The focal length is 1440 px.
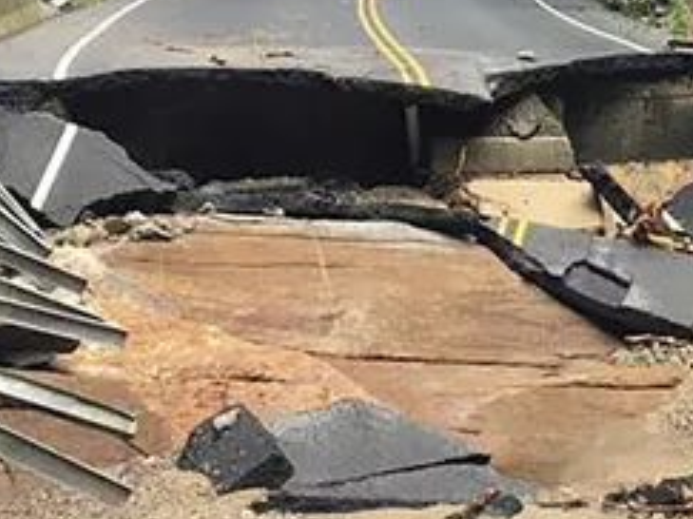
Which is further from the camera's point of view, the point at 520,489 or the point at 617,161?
the point at 617,161

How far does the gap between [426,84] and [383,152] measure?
149 centimetres

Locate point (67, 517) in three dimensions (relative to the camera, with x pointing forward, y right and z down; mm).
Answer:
(5580, -1061, 987)

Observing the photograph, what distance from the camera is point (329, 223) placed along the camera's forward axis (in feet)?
40.7

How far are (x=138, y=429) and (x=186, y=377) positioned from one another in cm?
113

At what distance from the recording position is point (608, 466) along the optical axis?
7.34m

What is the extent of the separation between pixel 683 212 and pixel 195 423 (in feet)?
24.9

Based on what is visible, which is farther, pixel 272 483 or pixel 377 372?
pixel 377 372

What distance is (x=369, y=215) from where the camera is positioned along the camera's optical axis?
42.0 ft

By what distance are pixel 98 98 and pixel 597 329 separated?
6713 millimetres

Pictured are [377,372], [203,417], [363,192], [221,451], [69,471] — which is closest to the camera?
[69,471]

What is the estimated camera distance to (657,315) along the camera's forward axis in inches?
414

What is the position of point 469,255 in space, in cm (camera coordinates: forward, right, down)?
(1187, 102, -4)

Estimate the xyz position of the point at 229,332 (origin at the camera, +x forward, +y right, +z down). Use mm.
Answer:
(9677, -772, 487)

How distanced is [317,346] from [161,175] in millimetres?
5202

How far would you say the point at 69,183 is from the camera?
12033 mm

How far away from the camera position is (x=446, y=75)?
16.0 meters

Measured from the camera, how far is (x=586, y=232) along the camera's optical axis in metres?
12.3

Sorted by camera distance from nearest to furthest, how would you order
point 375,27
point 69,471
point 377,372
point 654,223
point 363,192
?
point 69,471, point 377,372, point 654,223, point 363,192, point 375,27

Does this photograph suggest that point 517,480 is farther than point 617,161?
No

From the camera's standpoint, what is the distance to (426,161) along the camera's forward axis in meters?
15.9

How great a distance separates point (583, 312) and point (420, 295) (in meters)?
1.26

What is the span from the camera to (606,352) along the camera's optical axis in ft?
33.8
